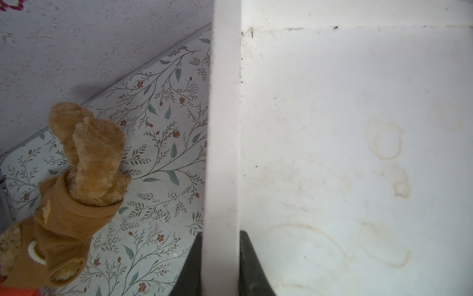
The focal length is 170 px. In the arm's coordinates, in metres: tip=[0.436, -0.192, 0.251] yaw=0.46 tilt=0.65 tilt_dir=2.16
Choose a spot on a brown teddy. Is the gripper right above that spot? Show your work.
Brown teddy: at (45, 244)
Going straight down, the gripper lands at: (226, 240)
Gap right in the image: about -0.292 m
Gap up in the image: about -0.061 m
Image right, in the arm's axes = (cos(yaw), sin(yaw)) = (cos(0.46), sin(0.46)) = (0.896, 0.444)
Image up, in the arm's axes = (-sin(yaw), cos(yaw)) = (-0.444, 0.896)
Move = gap right * image right + gap up * image up = -0.292 * (0.896, 0.444) + (-0.061) * (-0.444, 0.896) = (-0.235, -0.184) m
Target = tip + move = (0.436, -0.192) + (-0.235, -0.184) = (0.201, -0.376) m
Length of the move = sqrt((-0.235)^2 + (-0.184)^2) = 0.298 m
Lined up (within 0.02 m)? 0.298 >= 0.02, so no
